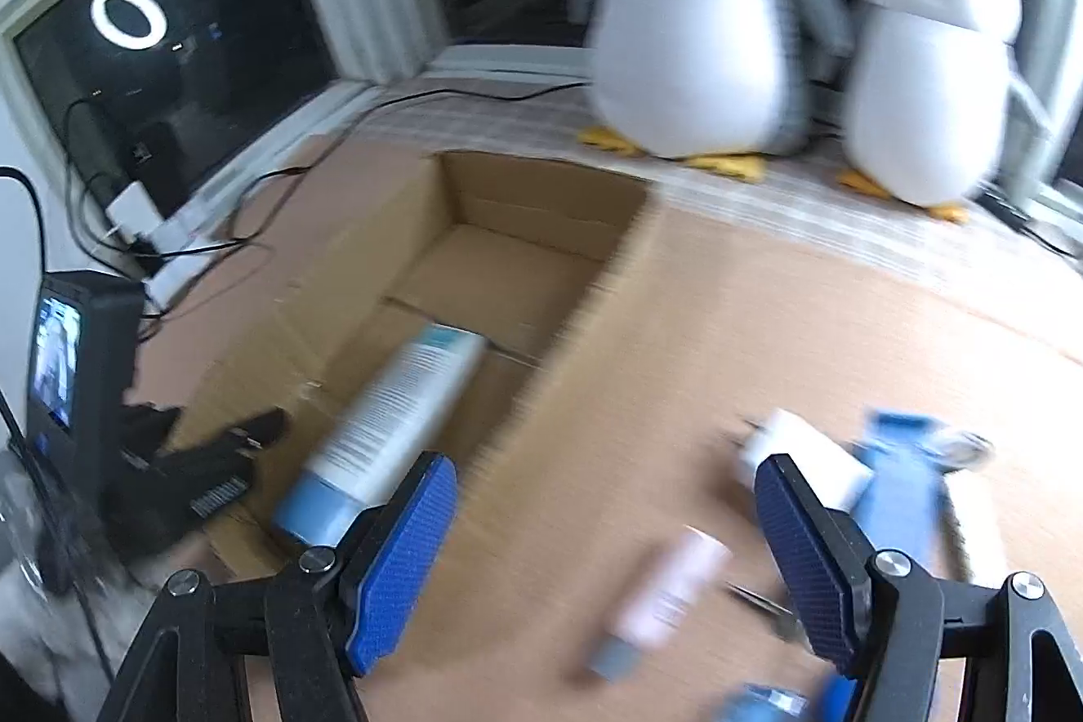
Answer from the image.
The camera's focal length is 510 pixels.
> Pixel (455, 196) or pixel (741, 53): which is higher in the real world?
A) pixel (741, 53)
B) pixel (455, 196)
A
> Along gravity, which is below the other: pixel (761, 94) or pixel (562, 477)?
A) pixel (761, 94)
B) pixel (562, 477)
B
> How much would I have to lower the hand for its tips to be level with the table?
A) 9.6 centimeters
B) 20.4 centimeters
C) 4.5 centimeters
A
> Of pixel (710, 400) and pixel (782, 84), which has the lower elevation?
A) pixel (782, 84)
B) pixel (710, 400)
B
